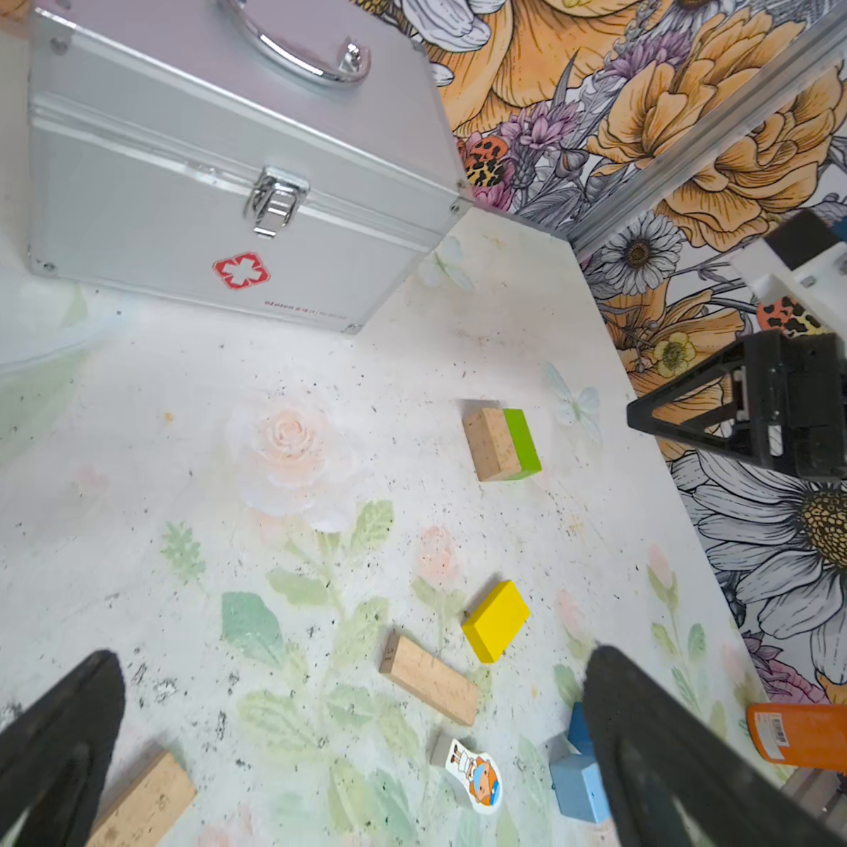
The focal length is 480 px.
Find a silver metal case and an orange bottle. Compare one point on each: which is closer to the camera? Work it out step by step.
Silver metal case: pixel (209, 185), depth ~ 27.2 cm
Orange bottle: pixel (827, 735), depth ~ 46.3 cm
Depths: 27.2 < 46.3
Closer to the camera: silver metal case
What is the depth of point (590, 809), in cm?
33.6
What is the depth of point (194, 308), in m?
0.36
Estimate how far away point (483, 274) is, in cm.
60.4
